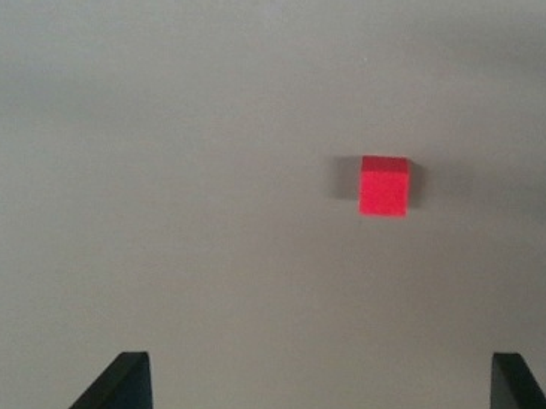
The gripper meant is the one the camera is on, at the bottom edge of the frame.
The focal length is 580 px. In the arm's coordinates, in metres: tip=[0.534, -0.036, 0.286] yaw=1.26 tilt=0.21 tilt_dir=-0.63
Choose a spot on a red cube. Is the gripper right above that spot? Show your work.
Red cube: pixel (384, 185)
Going straight down, the gripper lands at: (369, 147)
Offset right in the picture ≈ 0.012 m
Offset up in the picture ≈ -0.020 m
Picture right, in the arm's axes = (cos(yaw), sin(yaw)) = (cos(1.26), sin(1.26)) = (0.306, 0.952)
Picture up, in the arm's axes = (-sin(yaw), cos(yaw)) = (-0.952, 0.306)
Move = offset right × picture right + offset up × picture up = 0.012 × (0.306, 0.952) + (-0.020) × (-0.952, 0.306) = (0.023, 0.005) m
Target = tip + move = (0.534, -0.036) + (0.023, 0.005) = (0.557, -0.031) m
Distance to move = √(0.023² + 0.005²) = 0.024 m
Lined up (within 0.02 m)? 0.024 ≥ 0.02, so no
